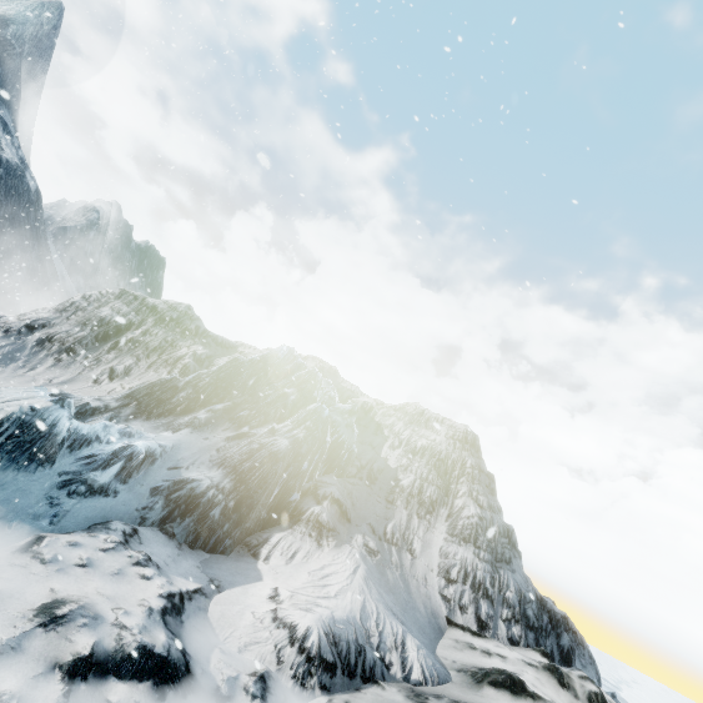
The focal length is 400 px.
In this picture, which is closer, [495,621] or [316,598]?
[316,598]

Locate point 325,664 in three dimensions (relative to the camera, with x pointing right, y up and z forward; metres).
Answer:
(-0.38, -4.46, 5.56)

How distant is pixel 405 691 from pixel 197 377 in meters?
9.11

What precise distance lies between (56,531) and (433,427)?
36.1ft

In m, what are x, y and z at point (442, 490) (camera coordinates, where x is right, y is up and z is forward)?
(2.67, -4.12, 11.83)

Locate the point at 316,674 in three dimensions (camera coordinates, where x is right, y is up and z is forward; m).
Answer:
(-0.49, -4.50, 5.44)

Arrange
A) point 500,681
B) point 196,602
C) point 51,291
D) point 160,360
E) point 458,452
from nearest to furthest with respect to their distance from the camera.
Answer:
1. point 196,602
2. point 500,681
3. point 458,452
4. point 160,360
5. point 51,291

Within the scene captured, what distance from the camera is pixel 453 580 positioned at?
964 centimetres

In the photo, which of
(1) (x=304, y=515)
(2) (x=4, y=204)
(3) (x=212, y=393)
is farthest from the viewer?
(2) (x=4, y=204)

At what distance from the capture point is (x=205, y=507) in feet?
26.0

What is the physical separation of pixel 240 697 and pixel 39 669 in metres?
2.18

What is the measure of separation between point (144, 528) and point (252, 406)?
515cm

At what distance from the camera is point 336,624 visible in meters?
6.22

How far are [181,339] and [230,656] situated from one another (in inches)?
501

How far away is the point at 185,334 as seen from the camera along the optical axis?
16.0 meters

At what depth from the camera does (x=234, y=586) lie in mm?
6639

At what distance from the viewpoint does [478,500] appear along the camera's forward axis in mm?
11915

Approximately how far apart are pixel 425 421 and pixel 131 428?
9.41 m

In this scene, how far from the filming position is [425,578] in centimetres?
953

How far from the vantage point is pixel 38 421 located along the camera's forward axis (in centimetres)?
643

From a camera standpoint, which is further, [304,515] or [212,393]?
[212,393]

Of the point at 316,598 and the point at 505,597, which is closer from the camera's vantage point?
the point at 316,598

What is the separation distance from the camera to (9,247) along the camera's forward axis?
29775 mm
